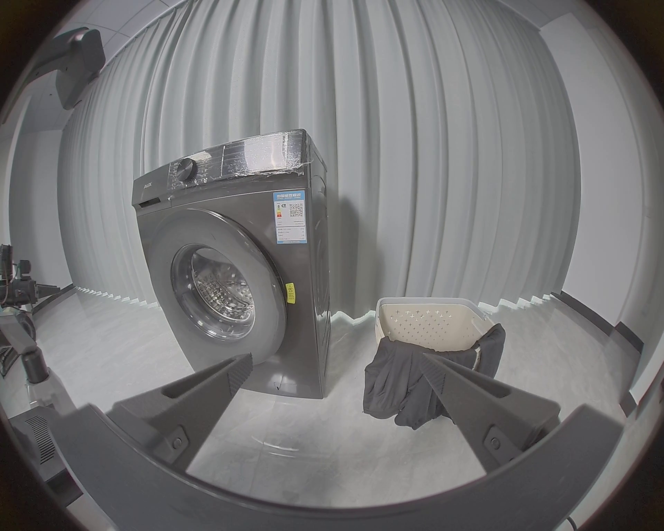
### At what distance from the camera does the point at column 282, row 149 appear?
314 mm

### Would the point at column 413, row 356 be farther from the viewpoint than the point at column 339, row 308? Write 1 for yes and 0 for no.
0

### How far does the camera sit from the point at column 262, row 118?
754 mm

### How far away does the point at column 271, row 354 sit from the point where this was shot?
442 mm

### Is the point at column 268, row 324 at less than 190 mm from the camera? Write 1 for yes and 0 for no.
0

